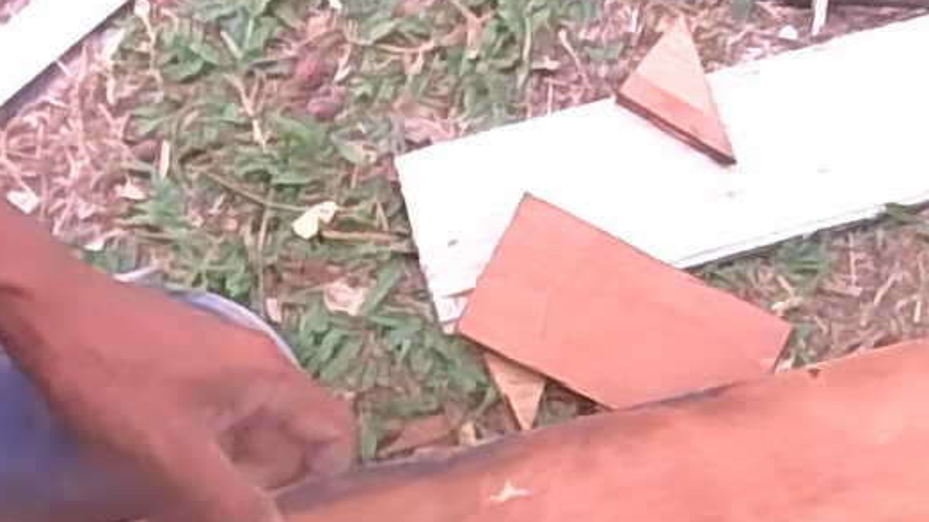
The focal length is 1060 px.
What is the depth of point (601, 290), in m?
0.51
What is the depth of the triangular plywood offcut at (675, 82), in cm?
54.4
